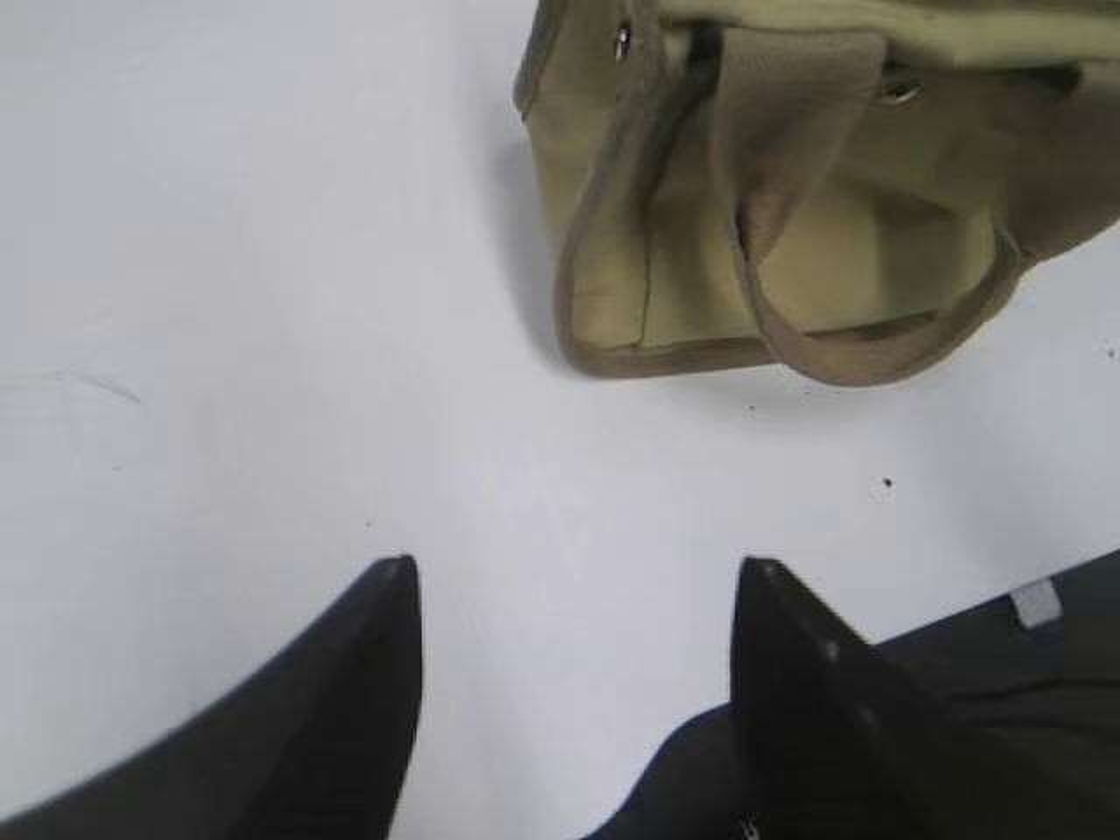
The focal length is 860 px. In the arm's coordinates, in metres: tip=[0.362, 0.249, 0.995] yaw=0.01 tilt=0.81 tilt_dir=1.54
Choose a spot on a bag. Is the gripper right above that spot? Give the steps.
Bag: at (604, 244)
Going straight down, the gripper lands at: (544, 743)
Error right in the picture ≈ 0.020 m
Error up in the picture ≈ 0.177 m
Picture right, in the arm's axes = (cos(yaw), sin(yaw)) = (cos(0.01), sin(0.01)) = (1.000, 0.010)
Picture up, in the arm's axes = (-sin(yaw), cos(yaw)) = (-0.010, 1.000)
Move = error right * picture right + error up * picture up = 0.020 * (1.000, 0.010) + 0.177 * (-0.010, 1.000) = (0.018, 0.177) m
New position = tip + move = (0.362, 0.249) + (0.018, 0.177) = (0.380, 0.426) m
Length of the move = sqrt(0.018^2 + 0.177^2) = 0.178 m
Lined up (within 0.02 m)? 0.178 >= 0.02, so no
